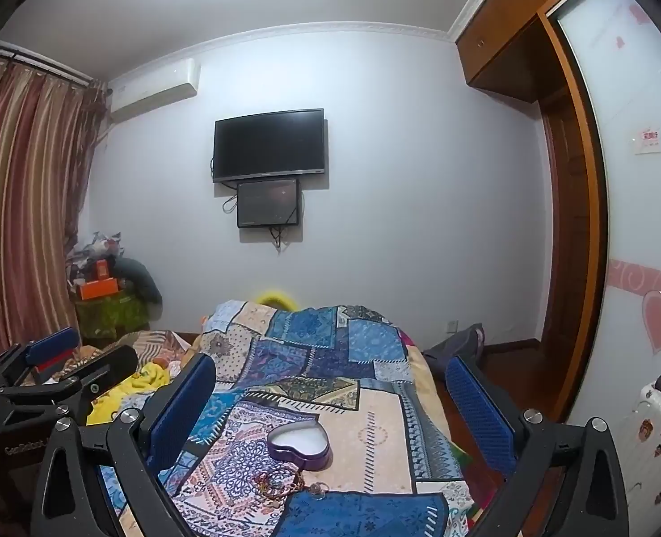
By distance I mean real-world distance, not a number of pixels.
distance point (x=298, y=513) to point (x=459, y=175): 6.3 ft
depth margin point (x=452, y=464) over point (x=298, y=513): 0.3 ft
point (x=535, y=367) camera distance: 5.0 ft
point (x=459, y=175) camera depth: 5.4 ft
point (x=538, y=177) distance to camera: 5.3 ft
camera range to point (x=394, y=249): 5.7 ft
